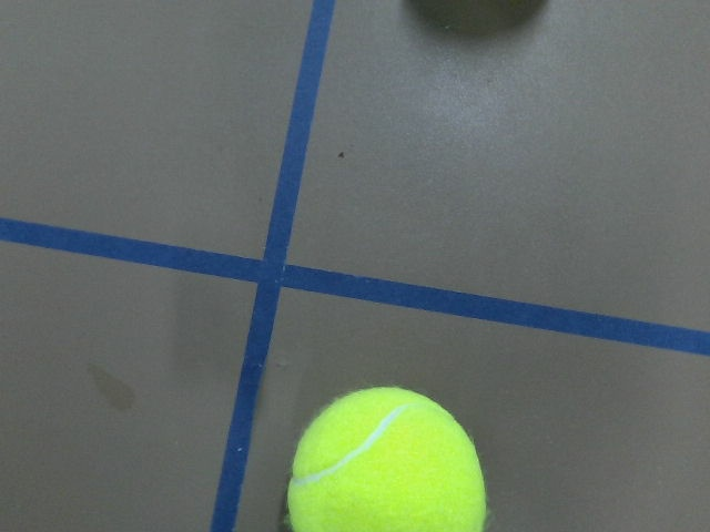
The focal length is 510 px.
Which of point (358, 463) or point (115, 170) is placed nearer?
point (358, 463)

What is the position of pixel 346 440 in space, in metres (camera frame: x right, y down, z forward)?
(-0.003, 0.057, 0.166)

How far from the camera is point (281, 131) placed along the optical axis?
231 millimetres

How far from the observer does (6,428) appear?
8.75 inches

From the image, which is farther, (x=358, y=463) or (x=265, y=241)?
(x=265, y=241)

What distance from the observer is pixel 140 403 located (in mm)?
222

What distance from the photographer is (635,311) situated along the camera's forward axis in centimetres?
22.0

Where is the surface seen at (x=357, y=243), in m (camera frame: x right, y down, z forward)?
(0.001, -0.009, 0.225)

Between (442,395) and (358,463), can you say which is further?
(442,395)

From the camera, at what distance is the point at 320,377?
22.1 cm

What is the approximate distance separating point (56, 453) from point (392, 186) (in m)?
0.187

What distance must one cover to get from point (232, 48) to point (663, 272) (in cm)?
21.6

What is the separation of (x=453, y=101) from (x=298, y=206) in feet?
0.275

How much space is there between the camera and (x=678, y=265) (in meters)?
0.221

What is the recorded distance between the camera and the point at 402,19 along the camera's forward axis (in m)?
0.234

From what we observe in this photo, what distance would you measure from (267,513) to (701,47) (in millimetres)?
281

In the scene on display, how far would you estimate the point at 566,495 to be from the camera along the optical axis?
0.702ft

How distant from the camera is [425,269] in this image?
22.3 centimetres

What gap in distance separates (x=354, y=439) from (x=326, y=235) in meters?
0.093

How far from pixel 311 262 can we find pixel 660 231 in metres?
0.153

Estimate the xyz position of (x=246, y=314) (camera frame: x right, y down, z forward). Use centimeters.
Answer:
(-4.7, 2.2, 22.4)
